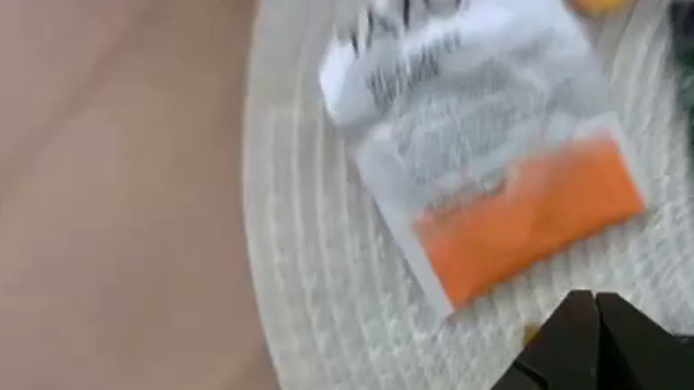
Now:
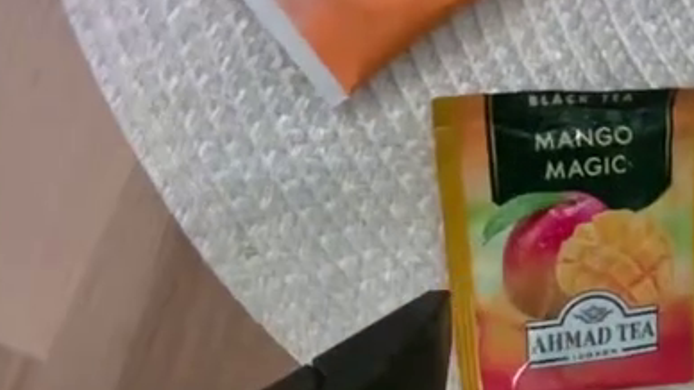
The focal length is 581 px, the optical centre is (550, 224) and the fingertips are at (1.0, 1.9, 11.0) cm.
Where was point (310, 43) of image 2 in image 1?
[433, 266]
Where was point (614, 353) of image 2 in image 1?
out of view
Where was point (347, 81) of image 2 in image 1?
[457, 299]
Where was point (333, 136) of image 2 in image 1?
[432, 341]
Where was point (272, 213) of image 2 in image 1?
out of view
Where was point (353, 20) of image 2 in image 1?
[474, 254]
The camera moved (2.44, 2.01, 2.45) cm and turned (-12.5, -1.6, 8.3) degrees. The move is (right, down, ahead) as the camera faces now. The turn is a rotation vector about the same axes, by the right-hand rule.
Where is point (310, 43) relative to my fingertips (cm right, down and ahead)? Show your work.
Match in image 1: (433, 266)
Lens distortion: small
With the camera's turn undone = (433, 266) rotated by (12.5, 1.6, -8.3) degrees = (447, 155)
Shift in x = 447 − 310 = 137 px
Pixels from centre = 447 − 550 = -103 px
Depth = (focal length × move right − pixels from centre × move ahead) / shift = (581 × 2.44 − (-103) × 2.45) / 137 = (1417.64 − (-252.35)) / 137 = 1669.99 / 137 = 12.2 cm
Right of the camera = (x − centre x) × depth / focal length = (310 − 550) × 12.2 / 581 = -5.0 cm
Down from the camera = (y − centre y) × depth / focal length = (43 − 224) × 12.2 / 581 = -3.8 cm
Offset = (right, down, depth) − fingertips = (-5.0, -3.8, 12.2) − (1.0, 1.9, 11.0) = (-6.0, -5.7, 1.2) cm
Between the fingers? no
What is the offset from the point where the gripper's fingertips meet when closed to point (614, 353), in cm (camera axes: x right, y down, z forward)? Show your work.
Match in image 1: out of view, so can't triangulate
Depth ≈ 14.9 cm
Right of the camera = (x − centre x) × depth / focal length = (614 − 550) × 14.9 / 581 = 1.6 cm
Down from the camera = (y − centre y) × depth / focal length = (353 − 224) × 14.9 / 581 = 3.3 cm
Offset = (right, down, depth) − fingertips = (1.6, 3.3, 14.9) − (1.0, 1.9, 11.0) = (0.6, 1.4, 3.9) cm
Between the fingers? no
